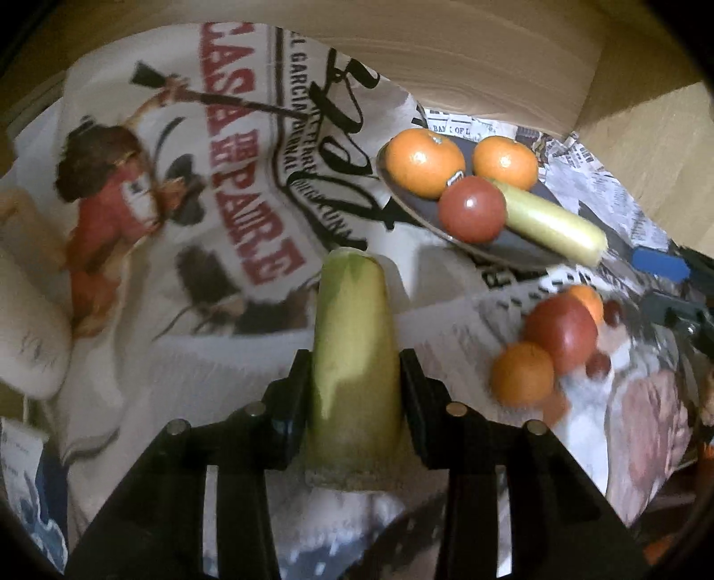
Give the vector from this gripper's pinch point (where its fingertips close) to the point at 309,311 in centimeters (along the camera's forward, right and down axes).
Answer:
(1.6, -2.5, -2.2)

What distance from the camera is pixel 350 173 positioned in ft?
0.78

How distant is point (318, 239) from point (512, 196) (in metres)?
0.14

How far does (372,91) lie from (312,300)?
0.677 feet

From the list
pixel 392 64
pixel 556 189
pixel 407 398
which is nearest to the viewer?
pixel 407 398

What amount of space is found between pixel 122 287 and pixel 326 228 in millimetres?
146

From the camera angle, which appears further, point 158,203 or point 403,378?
point 158,203

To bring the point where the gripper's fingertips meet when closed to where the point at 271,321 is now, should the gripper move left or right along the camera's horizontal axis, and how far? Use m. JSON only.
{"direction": "left", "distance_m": 0.044}

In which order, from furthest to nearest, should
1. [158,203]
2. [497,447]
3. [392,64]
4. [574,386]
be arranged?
[392,64] > [158,203] > [574,386] > [497,447]

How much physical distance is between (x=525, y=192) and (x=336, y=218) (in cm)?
14.4

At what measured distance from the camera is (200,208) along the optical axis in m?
0.18

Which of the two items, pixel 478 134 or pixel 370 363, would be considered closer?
pixel 370 363

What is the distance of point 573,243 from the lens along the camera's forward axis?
0.474 feet

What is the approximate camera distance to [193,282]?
0.15 meters

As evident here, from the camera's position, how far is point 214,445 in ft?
0.20

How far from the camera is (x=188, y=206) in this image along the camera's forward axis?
172 mm

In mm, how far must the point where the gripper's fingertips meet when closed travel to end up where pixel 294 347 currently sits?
31

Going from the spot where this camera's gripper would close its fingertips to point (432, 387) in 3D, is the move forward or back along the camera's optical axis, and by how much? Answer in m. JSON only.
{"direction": "back", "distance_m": 0.042}

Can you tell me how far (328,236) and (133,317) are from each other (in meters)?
0.14

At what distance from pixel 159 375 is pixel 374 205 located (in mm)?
181

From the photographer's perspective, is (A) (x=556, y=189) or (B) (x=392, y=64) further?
(A) (x=556, y=189)

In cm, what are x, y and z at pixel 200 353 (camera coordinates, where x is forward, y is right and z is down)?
(11.7, -7.7, 3.2)

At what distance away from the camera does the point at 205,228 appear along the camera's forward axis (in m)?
0.18

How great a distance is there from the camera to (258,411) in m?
0.07

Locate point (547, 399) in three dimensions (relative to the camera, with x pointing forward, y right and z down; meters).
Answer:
(0.119, 0.108, 0.064)

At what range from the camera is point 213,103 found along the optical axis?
0.14 metres

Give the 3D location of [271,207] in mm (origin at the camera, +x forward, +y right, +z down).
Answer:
(192, -63, -60)
